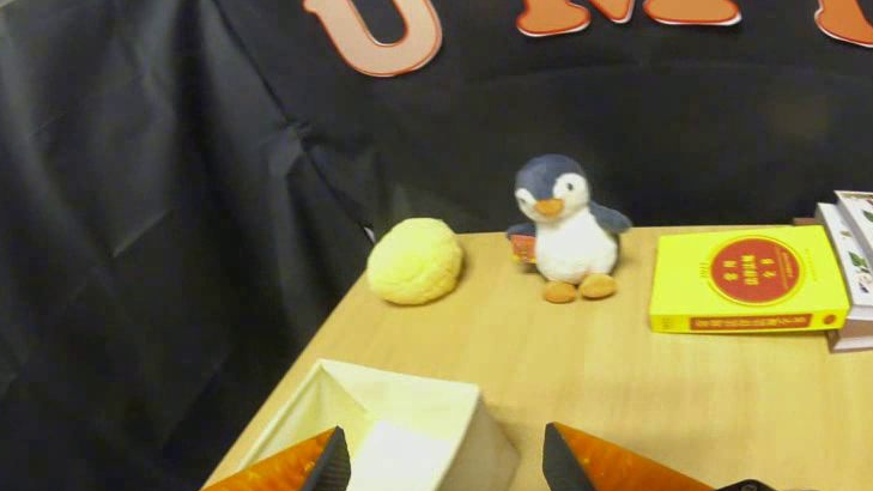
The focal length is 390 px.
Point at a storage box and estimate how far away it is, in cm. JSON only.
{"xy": [460, 480], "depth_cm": 25.1}
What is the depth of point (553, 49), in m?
0.52
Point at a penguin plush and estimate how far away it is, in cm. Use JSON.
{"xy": [571, 225], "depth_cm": 48.8}
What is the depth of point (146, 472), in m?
0.59
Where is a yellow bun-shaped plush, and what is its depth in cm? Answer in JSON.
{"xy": [417, 253], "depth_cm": 59.2}
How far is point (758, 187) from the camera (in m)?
0.49
